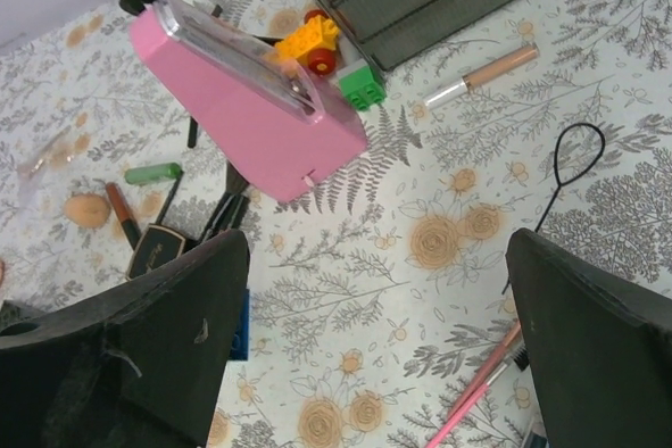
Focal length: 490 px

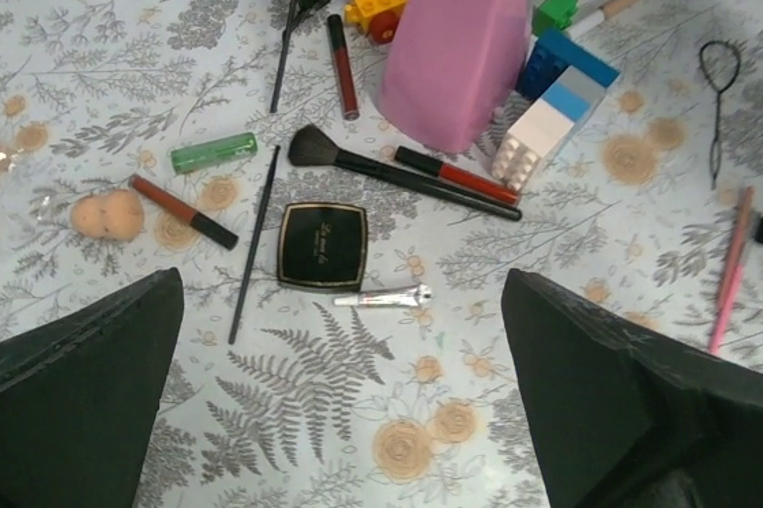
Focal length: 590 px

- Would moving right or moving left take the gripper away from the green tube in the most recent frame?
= right
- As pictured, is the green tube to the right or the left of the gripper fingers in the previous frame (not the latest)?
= left
